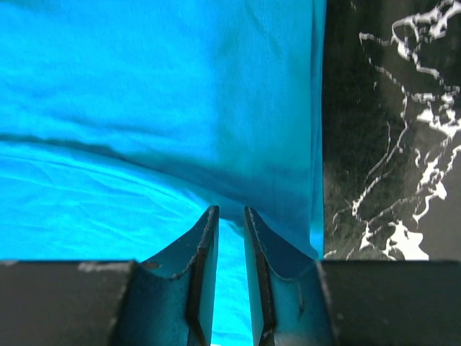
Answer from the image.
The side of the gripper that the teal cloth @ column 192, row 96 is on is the left.
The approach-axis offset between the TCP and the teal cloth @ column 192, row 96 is 0.052 m.
